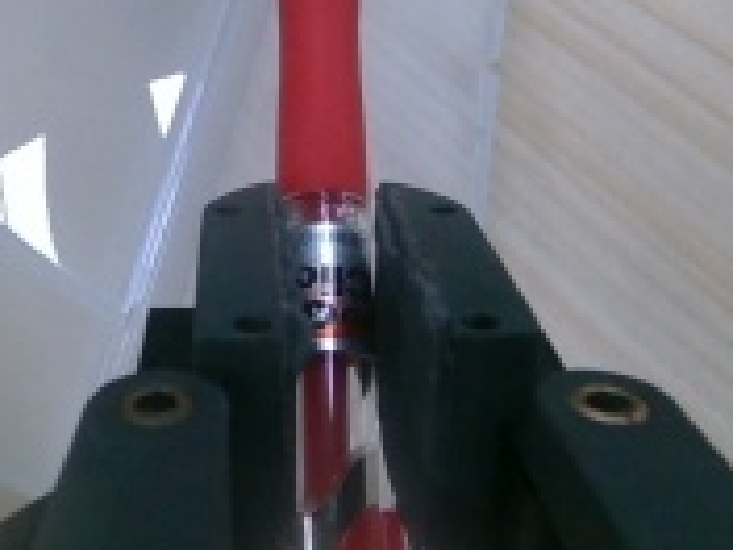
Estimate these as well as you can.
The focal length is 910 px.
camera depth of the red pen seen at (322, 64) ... 11.0cm.
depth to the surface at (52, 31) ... 20.6cm.
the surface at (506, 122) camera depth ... 23.6cm.
